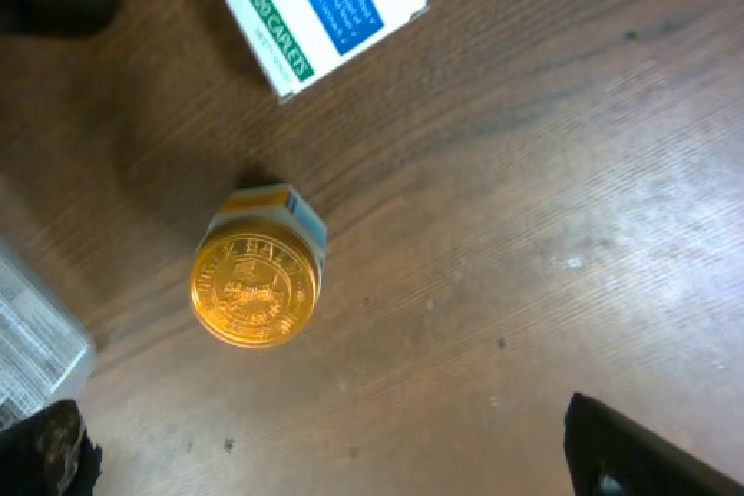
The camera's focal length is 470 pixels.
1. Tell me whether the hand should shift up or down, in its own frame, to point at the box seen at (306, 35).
up
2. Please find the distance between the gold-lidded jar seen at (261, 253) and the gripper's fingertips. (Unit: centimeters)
5.4
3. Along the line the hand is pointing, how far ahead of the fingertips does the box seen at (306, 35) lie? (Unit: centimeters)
7.2
